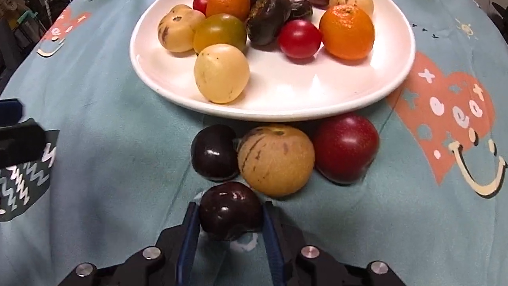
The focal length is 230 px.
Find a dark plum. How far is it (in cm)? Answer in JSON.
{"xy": [230, 210], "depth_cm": 11.1}
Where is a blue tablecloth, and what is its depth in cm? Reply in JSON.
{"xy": [113, 114], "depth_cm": 18.7}
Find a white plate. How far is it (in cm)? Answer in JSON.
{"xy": [272, 102], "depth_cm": 15.3}
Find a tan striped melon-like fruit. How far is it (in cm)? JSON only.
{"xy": [276, 159], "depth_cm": 10.9}
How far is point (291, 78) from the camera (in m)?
0.16
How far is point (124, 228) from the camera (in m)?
0.14
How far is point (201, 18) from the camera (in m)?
0.17
